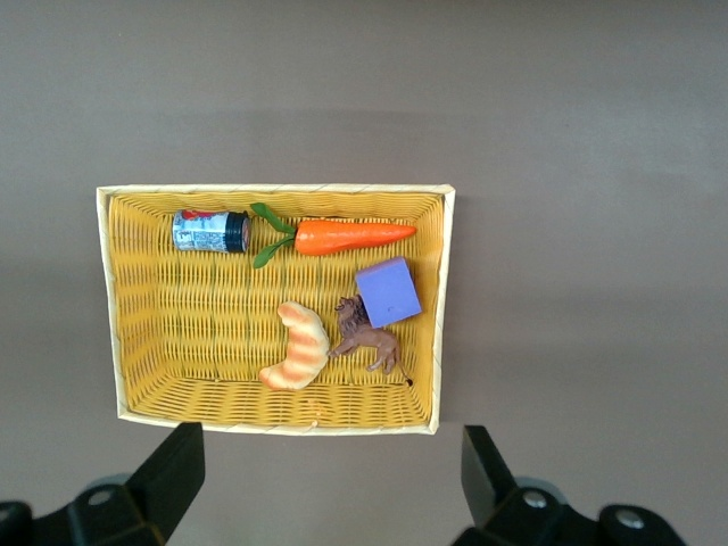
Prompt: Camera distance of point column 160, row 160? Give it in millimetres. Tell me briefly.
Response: 537 millimetres from the camera.

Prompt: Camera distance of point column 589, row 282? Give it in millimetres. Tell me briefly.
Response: 555 millimetres from the camera.

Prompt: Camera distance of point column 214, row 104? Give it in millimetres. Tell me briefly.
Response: 526 millimetres from the camera.

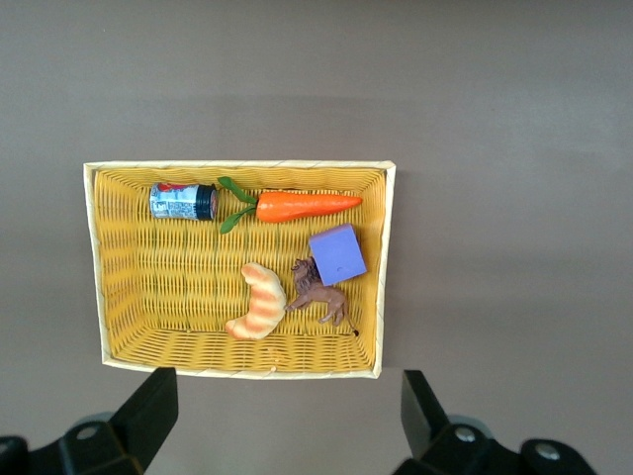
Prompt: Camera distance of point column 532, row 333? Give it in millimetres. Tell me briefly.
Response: 576 millimetres from the camera.

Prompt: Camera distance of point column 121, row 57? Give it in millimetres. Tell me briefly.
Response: 519 millimetres from the camera.

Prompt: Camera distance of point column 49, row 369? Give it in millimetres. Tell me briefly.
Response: 597 millimetres from the camera.

